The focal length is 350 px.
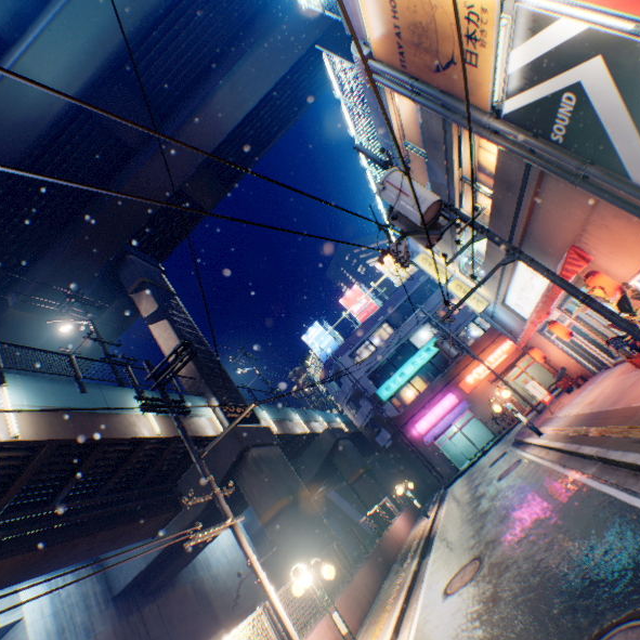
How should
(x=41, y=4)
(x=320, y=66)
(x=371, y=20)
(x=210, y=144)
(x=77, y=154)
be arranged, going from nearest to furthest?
(x=371, y=20), (x=41, y=4), (x=77, y=154), (x=210, y=144), (x=320, y=66)

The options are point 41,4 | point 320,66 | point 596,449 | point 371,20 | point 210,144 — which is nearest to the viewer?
point 596,449

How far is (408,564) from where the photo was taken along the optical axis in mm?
12990

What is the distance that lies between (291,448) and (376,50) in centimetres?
2566

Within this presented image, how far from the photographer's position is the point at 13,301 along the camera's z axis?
22142 millimetres

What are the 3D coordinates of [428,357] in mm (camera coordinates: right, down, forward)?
(10277, 3598, 32654)

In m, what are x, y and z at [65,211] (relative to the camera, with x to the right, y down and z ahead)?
(-15.73, -6.70, 21.66)

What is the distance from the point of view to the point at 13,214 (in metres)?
20.1

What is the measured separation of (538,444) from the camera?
43.6 feet

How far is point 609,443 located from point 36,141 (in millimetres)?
25329

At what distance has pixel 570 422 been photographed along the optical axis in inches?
471

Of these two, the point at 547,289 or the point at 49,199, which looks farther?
the point at 49,199

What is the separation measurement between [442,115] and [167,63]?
58.5ft

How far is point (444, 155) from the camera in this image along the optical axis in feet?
39.5

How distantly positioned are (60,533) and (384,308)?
1171 inches

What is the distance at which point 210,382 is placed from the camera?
63.6ft

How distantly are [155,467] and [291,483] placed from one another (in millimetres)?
6493

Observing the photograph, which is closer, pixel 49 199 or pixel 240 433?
pixel 240 433

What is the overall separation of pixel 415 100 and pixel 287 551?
58.6ft

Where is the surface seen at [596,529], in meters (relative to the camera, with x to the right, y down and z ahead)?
(4.40, 3.33, 5.45)

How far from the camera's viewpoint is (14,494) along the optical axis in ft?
35.3

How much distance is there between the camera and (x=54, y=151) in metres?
19.3

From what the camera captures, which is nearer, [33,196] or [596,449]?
[596,449]
